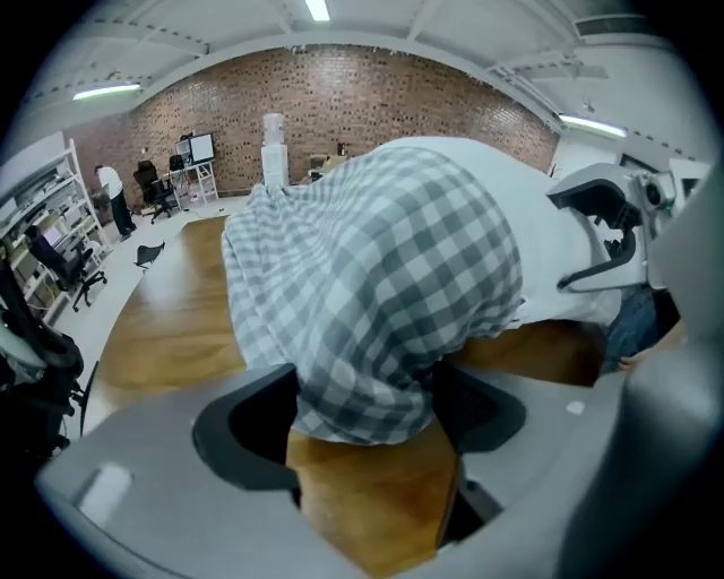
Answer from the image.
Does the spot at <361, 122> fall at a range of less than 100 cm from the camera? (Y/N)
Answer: N.
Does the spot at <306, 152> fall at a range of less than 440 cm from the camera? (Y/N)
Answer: Y.
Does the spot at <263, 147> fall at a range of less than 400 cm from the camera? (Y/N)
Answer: Y.
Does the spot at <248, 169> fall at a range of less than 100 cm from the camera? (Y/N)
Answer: N.
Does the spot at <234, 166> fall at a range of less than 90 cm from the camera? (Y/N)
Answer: N.
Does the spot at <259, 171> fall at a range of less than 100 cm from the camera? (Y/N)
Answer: N.
